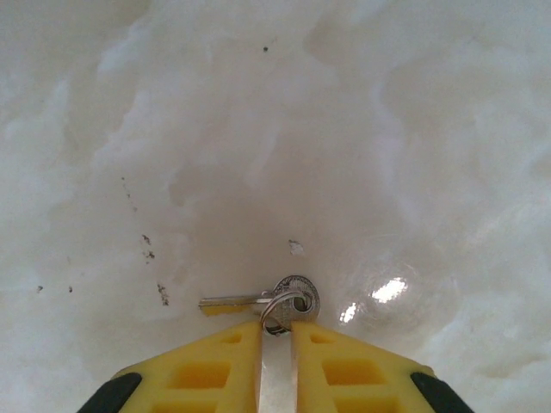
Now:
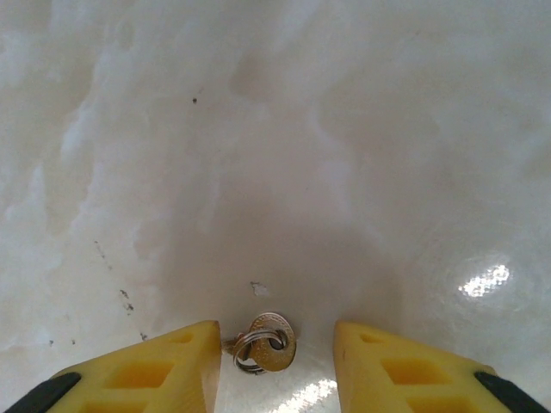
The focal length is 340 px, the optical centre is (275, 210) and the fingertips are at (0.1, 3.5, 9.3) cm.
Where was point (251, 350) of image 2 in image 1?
[275, 310]
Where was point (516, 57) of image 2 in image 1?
[540, 77]
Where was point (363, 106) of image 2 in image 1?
[420, 91]
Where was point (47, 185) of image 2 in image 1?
[71, 105]
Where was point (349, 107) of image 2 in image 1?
[408, 89]
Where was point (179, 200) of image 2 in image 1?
[229, 148]
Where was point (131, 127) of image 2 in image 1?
[189, 61]
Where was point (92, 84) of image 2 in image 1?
[151, 5]
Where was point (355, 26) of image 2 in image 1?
[425, 17]
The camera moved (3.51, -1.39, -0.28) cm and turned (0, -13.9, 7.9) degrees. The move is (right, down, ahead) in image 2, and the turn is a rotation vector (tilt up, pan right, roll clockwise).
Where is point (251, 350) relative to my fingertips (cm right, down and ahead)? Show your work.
Match in image 1: (275, 310)
Lens distortion: small
Corrected for the turn = (275, 310) rotated by (0, 13.9, -7.9) degrees = (373, 307)
Parallax in x = 373 - 251 = 122 px
Pixels from centre = 373 - 275 = 98 px
Depth = (focal length * move right - pixels from centre * move ahead) / parallax = (340 * 3.51 - 98 * (-0.28)) / 122 = (1193.4 - (-27.44)) / 122 = 1220.84 / 122 = 10.0 cm
Right of the camera = (x - centre x) * depth / focal length = (251 - 275) * 10.0 / 340 = -0.7 cm
Down from the camera = (y - centre y) * depth / focal length = (350 - 210) * 10.0 / 340 = 4.1 cm
From the fingertips = (right, down, depth) - fingertips = (-0.7, 4.1, 10.0) - (0.1, 3.5, 9.3) = (-0.8, 0.6, 0.7) cm
Between the fingers? yes
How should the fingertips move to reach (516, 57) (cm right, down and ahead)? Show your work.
Match in image 1: (540, 77)
Lens distortion: small
Corrected for the turn = (540, 77) rotated by (0, 13.9, -7.9) degrees = (677, -9)
Parallax in x = 677 - 516 = 161 px
Pixels from centre = 677 - 275 = 402 px
Depth = (focal length * move right - pixels from centre * move ahead) / parallax = (340 * 3.51 - 402 * (-0.28)) / 161 = (1193.4 - (-112.56)) / 161 = 1305.96 / 161 = 8.1 cm
Right of the camera = (x - centre x) * depth / focal length = (516 - 275) * 8.1 / 340 = 5.7 cm
Down from the camera = (y - centre y) * depth / focal length = (57 - 210) * 8.1 / 340 = -3.6 cm
From the fingertips = (right, down, depth) - fingertips = (5.7, -3.6, 8.1) - (0.1, 3.5, 9.3) = (5.6, -7.1, -1.2) cm
Between the fingers? no
